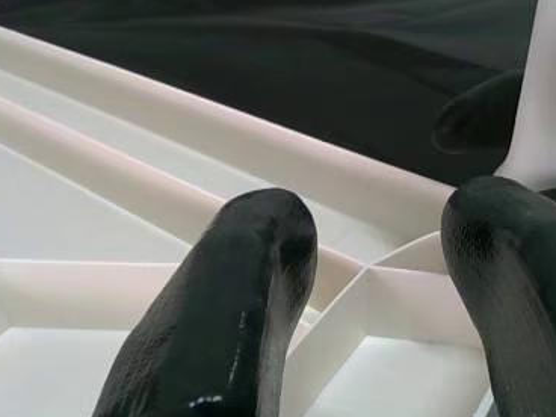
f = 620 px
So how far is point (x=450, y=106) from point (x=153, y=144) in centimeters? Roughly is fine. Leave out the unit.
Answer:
14
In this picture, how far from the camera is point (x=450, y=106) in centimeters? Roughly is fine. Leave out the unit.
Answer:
19
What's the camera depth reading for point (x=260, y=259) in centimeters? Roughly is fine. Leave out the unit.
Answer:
7
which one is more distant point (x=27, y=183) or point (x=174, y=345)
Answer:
point (x=27, y=183)
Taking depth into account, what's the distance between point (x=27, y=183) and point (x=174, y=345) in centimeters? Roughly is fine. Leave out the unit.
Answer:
23
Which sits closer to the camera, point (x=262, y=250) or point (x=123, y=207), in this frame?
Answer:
point (x=262, y=250)
